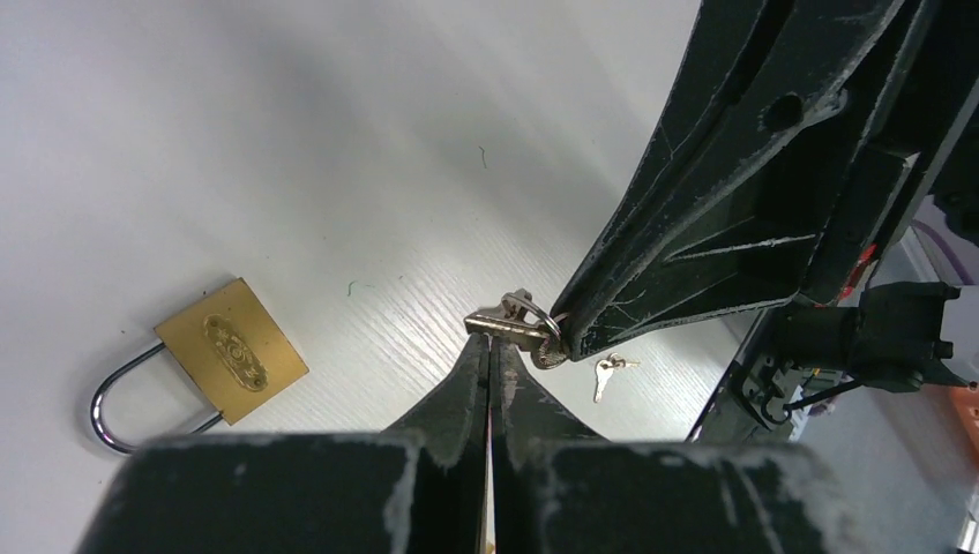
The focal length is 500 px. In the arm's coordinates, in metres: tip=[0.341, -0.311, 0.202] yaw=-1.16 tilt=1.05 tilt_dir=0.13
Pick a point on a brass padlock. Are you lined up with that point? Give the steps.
Brass padlock: at (225, 341)
Spot straight below the gripper: (362, 335)
Offset right in the image ≈ -0.076 m
Offset up in the image ≈ -0.003 m
Image right, in the arm's axes = (cos(yaw), sin(yaw)) = (cos(-1.16), sin(-1.16)) = (0.399, -0.917)
Image up, in the arm's axes = (-sin(yaw), cos(yaw)) = (0.917, 0.399)
Move = offset right × image right + offset up × image up = -0.076 × (0.399, -0.917) + (-0.003) × (0.917, 0.399) = (-0.033, 0.068) m
Target = tip + move = (0.341, -0.311) + (-0.033, 0.068) = (0.308, -0.243) m
Length of the move = √((-0.033)² + 0.068²) = 0.076 m
Lined up (within 0.02 m)? 0.076 ≥ 0.02, so no
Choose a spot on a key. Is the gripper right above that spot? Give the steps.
Key: at (613, 362)
Spot straight below the gripper: (362, 335)
Offset right in the image ≈ 0.207 m
Offset up in the image ≈ -0.025 m
Image right, in the arm's axes = (cos(yaw), sin(yaw)) = (cos(-1.16), sin(-1.16)) = (0.399, -0.917)
Image up, in the arm's axes = (-sin(yaw), cos(yaw)) = (0.917, 0.399)
Move = offset right × image right + offset up × image up = 0.207 × (0.399, -0.917) + (-0.025) × (0.917, 0.399) = (0.060, -0.200) m
Target = tip + move = (0.341, -0.311) + (0.060, -0.200) = (0.401, -0.511) m
Length of the move = √(0.060² + (-0.200)²) = 0.209 m
Lined up (within 0.02 m)? 0.209 ≥ 0.02, so no
